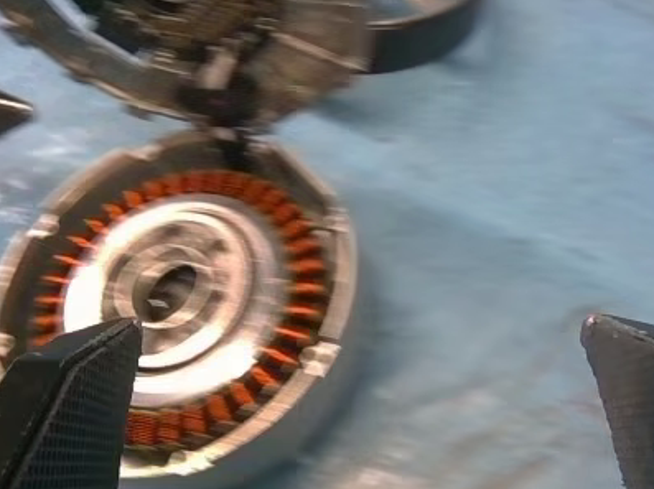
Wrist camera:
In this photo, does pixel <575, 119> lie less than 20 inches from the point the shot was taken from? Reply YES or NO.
YES
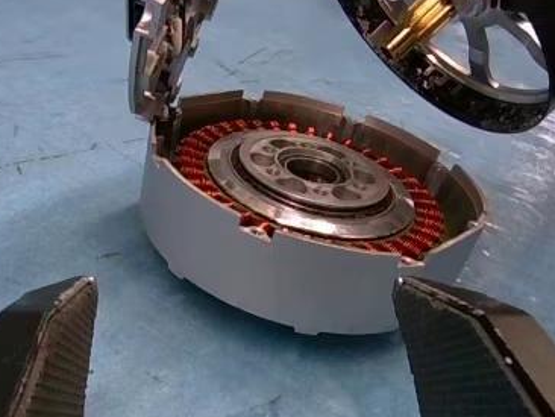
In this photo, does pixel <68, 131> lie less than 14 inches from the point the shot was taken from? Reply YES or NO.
YES
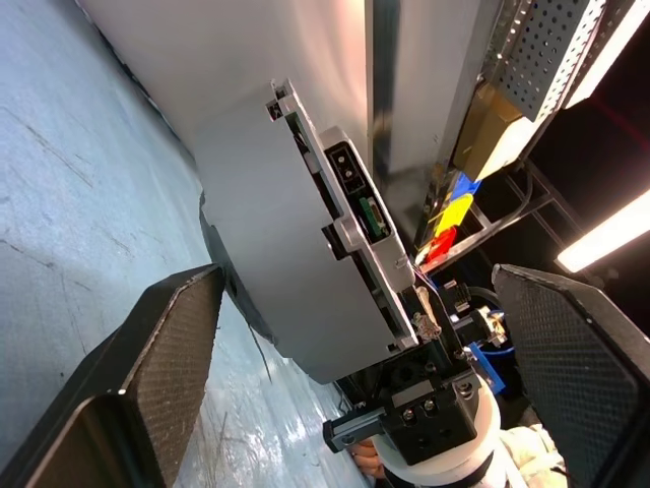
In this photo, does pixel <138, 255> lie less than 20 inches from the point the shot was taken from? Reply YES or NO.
YES
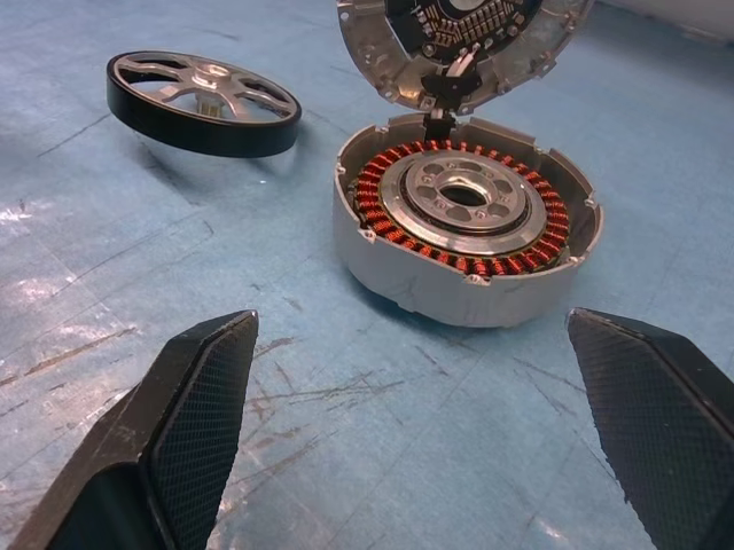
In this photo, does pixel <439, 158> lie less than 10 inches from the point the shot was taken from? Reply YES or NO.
YES
